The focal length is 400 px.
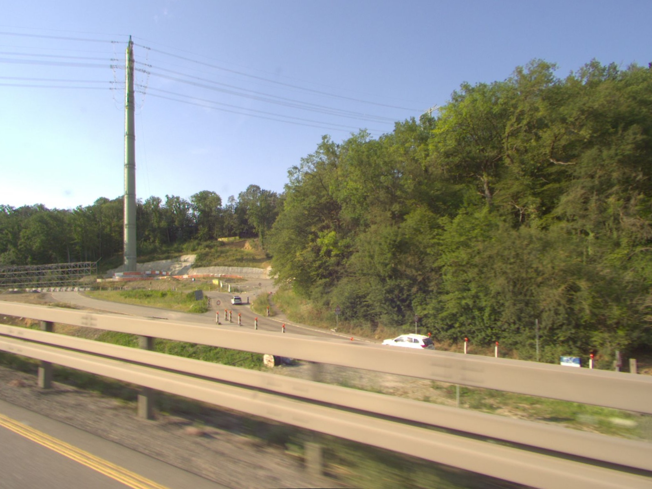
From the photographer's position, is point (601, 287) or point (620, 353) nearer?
point (620, 353)

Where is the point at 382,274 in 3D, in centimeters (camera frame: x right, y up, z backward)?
(549, -280, -3935)

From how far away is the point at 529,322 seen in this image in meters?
31.1

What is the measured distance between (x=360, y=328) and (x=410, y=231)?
38.6 feet

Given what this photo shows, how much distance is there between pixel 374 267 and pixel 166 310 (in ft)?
125

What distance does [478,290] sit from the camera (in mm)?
32534

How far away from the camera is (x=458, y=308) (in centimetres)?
3439

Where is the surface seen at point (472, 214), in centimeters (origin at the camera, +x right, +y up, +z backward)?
(1498, 299, -4150)

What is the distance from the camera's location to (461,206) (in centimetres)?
4161

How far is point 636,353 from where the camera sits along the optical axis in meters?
29.3

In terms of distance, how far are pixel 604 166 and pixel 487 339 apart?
63.1ft

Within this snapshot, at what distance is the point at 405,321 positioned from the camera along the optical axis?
130ft

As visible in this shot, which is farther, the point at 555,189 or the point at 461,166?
the point at 461,166

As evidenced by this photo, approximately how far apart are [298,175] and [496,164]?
28158 millimetres

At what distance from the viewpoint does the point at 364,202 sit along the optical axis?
54.2m

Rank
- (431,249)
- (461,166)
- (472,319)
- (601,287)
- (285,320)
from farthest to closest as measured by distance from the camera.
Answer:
(461,166) → (285,320) → (431,249) → (472,319) → (601,287)

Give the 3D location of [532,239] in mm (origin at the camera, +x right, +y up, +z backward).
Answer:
(14637, 303, -28894)

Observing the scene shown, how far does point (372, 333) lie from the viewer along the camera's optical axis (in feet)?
138

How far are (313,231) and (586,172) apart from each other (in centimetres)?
3177

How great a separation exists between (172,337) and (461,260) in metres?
30.8

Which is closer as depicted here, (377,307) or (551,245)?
(551,245)

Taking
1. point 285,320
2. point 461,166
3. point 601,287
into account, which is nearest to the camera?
point 601,287

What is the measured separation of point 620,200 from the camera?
43816mm
